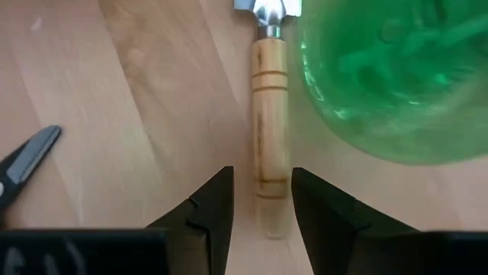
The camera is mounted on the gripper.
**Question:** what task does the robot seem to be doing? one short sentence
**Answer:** It seems to be lining up to grasp the tool by its handle.

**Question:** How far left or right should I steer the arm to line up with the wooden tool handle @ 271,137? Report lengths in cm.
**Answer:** right 0.3 centimetres

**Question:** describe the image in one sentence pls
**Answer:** A wrist-camera view of a wood-look surface with a wooden-handled tool between two black gripper fingers, a translucent green object at the upper right and a dark pointed item at the left edge.

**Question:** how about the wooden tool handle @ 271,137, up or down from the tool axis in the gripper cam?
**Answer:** up

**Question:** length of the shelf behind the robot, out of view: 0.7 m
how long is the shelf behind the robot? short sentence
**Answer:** The shelf behind the robot is 0.7 m long.

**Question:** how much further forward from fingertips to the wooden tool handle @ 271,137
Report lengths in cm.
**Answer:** 1.1 centimetres

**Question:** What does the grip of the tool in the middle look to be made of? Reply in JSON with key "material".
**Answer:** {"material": "wood"}

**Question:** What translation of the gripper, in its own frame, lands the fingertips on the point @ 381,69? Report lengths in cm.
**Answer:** right 5.9 centimetres / up 4.4 centimetres / forward 3.3 centimetres

